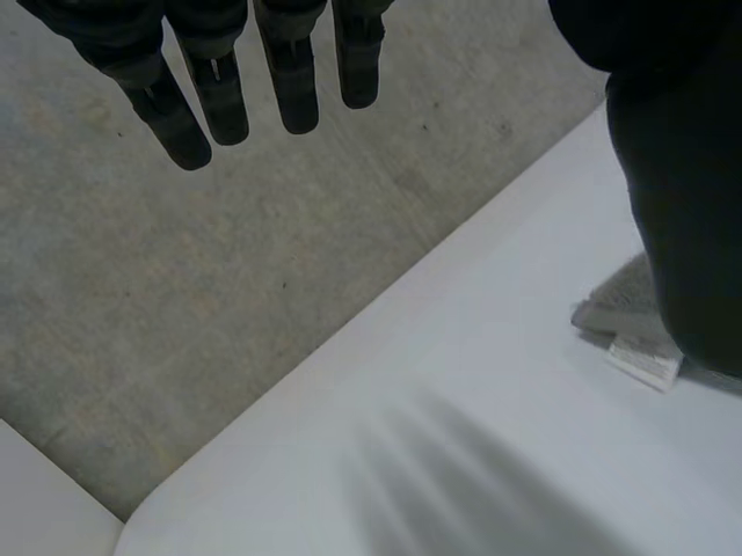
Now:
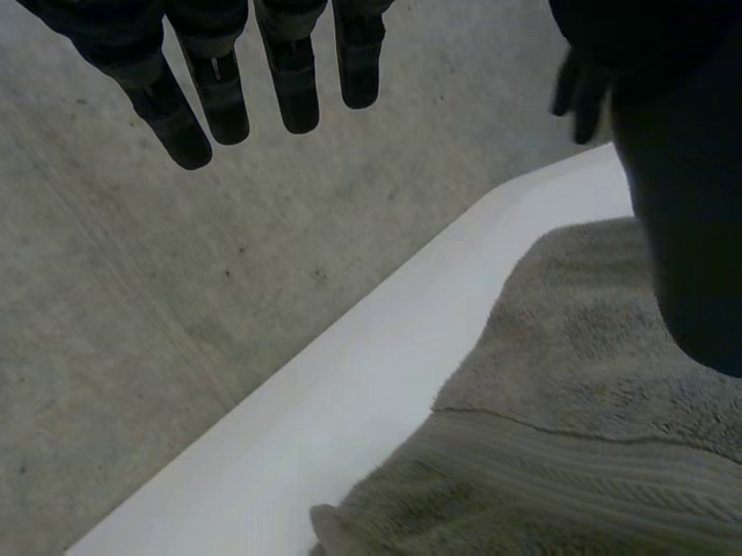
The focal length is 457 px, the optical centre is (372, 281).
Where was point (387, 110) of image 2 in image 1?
out of view
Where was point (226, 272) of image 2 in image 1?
[423, 126]
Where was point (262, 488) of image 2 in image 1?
[500, 285]
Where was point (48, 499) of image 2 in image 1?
[302, 308]
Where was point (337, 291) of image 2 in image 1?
[522, 145]
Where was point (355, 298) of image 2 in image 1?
[538, 152]
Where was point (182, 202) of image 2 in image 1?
[385, 58]
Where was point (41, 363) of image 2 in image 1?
[288, 202]
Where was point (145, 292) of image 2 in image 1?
[359, 144]
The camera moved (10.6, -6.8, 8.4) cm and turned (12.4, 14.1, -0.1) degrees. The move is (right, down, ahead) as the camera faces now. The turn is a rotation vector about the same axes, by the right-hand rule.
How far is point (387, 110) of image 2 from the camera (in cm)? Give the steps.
Same point in image 1: out of view, so can't triangulate
Depth by eye ≈ 81.0 cm
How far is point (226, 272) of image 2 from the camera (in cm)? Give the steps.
Same point in image 1: (423, 126)
Lens distortion: small
Without the rotation = (423, 126) rotated by (-12.4, -14.1, 0.1) degrees = (310, 230)
Shift in x = 310 - 226 = 84 px
Pixels from centre = 310 - 372 = -62 px
Depth = (focal length × move right - pixels from centre × move ahead) / shift = (457 × 10.6 - (-62) × 8.4) / 84 = (4844.2 - (-520.8)) / 84 = 5365 / 84 = 63.9 cm
